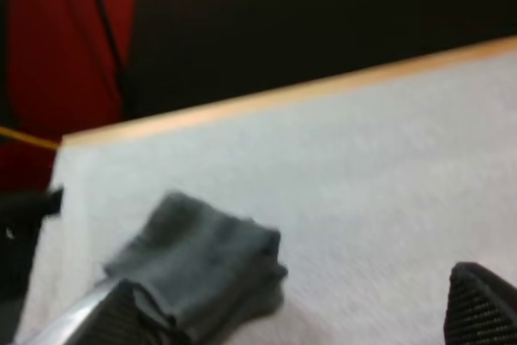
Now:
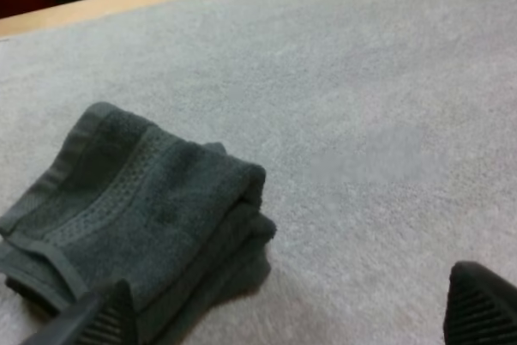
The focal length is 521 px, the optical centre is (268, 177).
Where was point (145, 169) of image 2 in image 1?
[202, 233]
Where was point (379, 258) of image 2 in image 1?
[359, 295]
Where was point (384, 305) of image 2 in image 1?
[361, 325]
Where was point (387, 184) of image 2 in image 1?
[368, 246]
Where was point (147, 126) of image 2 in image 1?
[204, 206]
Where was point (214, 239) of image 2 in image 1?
[247, 275]
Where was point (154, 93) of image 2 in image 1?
[205, 184]
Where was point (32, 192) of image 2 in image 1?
[128, 249]
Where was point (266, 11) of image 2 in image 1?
[286, 125]
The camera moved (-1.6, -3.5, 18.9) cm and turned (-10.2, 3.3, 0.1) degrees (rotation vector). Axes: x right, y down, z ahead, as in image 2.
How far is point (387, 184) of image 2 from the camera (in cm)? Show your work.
Match in image 1: (368, 246)
Lens distortion: small
Without the rotation = (368, 246) rotated by (10.2, -3.3, -0.1) degrees = (337, 152)
Shift in x = 337 - 387 = -50 px
Pixels from centre = 337 - 268 = 69 px
Depth = (focal length * move right - pixels from centre * move ahead) / shift = (521 * (-1.6) - 69 * 18.9) / (-50) = (-833.6 - 1304.1) / (-50) = -2137.7 / (-50) = 42.8 cm
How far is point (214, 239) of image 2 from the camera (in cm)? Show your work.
Match in image 1: (247, 275)
Lens distortion: small
Without the rotation = (247, 275) rotated by (10.2, -3.3, -0.1) degrees = (217, 181)
Shift in y = 181 - 239 = -58 px
Pixels from centre = 181 - 177 = 4 px
Depth = (focal length * move down - pixels from centre * move ahead) / shift = (521 * (-3.5) - 4 * 18.9) / (-58) = (-1823.5 - 75.6) / (-58) = -1899.1 / (-58) = 32.7 cm
